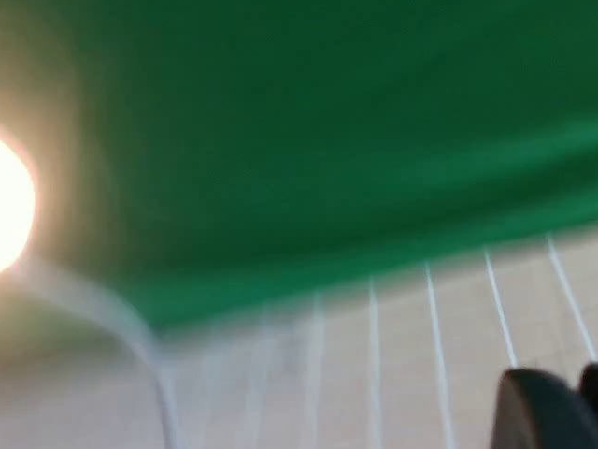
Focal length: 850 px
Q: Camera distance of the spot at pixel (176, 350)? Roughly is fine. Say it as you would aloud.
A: Seventy-nine centimetres
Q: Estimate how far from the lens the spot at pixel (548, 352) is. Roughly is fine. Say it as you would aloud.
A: Fifty-seven centimetres
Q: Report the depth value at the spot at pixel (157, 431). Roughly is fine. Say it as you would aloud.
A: Sixty-eight centimetres
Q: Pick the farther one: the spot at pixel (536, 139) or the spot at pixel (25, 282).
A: The spot at pixel (25, 282)
